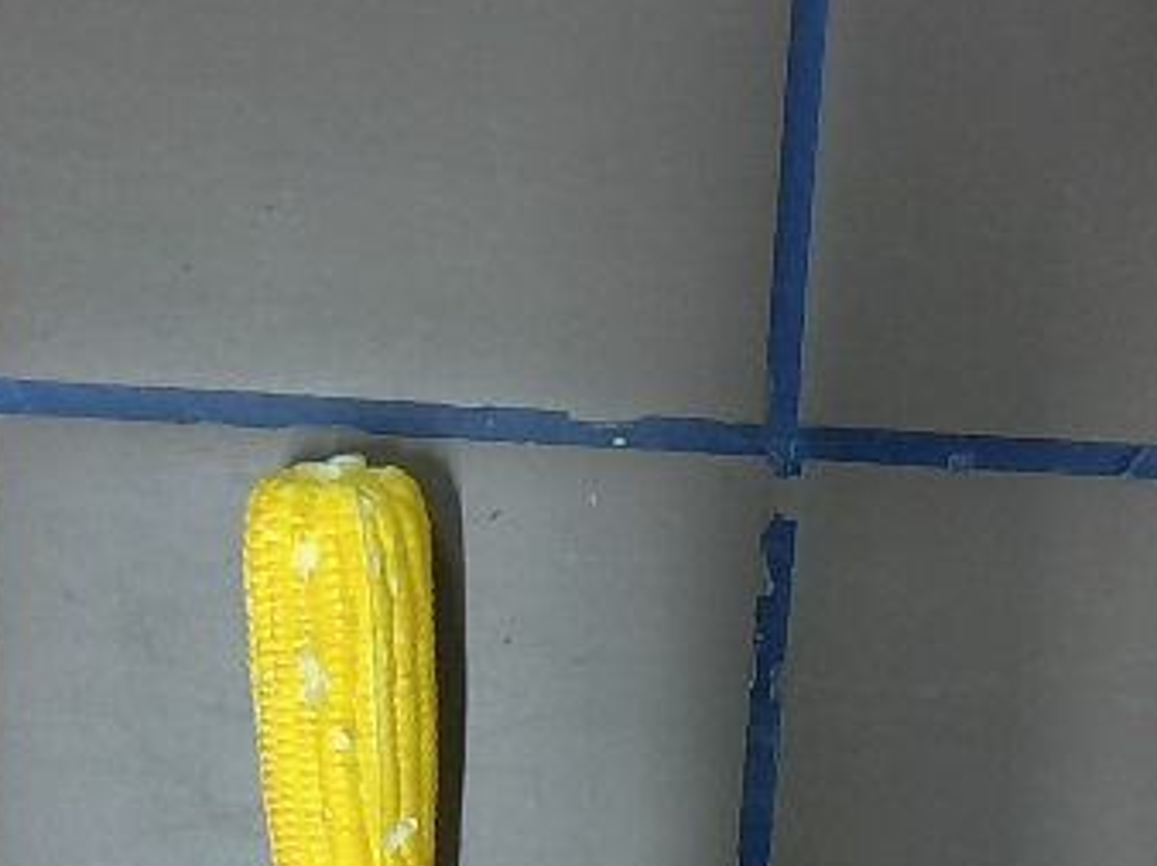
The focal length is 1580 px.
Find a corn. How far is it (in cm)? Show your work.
Location: (340, 597)
Opposite edges: (262, 776), (437, 765)
Size in the image = sqrt((437 - 262)**2 + (776 - 765)**2) = 175 px
True size ~ 4.8 cm
Depth = focal length * true size / size in the image = 1580 * 4.8 / 175 = 43.3 cm
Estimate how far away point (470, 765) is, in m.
0.48
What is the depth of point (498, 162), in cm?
44.6
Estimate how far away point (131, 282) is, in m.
0.45
